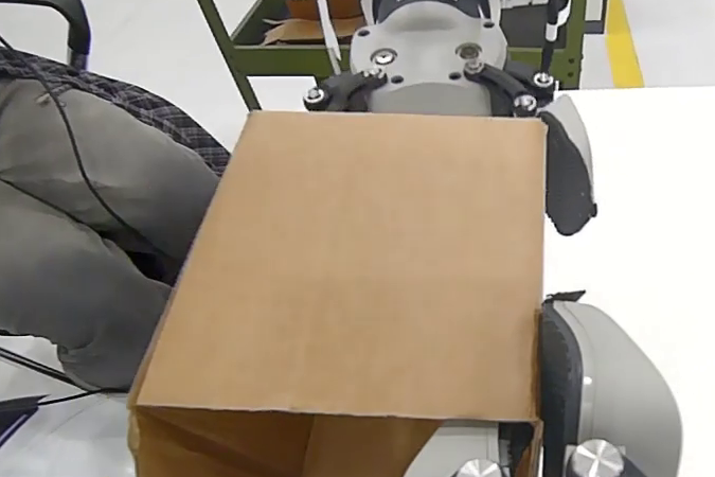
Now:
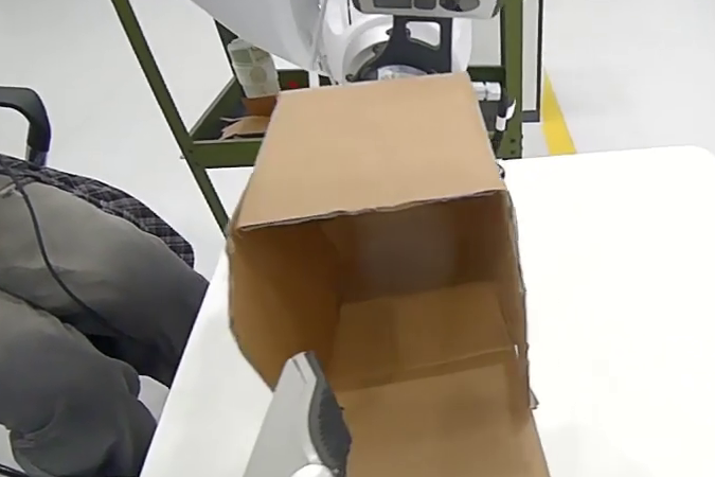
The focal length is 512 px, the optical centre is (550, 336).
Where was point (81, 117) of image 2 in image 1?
[123, 16]
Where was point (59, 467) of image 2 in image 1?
[104, 381]
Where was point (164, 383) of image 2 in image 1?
hidden
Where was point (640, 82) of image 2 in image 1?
out of view
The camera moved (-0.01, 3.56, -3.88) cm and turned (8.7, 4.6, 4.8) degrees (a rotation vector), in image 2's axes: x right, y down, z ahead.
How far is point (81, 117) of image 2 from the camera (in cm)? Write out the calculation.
In image 1: (123, 16)
Lens distortion: too large to triangulate
Depth ≈ 182.6 cm
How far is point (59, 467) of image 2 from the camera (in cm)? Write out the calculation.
In image 1: (104, 381)
Lens distortion: too large to triangulate
Depth ≈ 63.1 cm
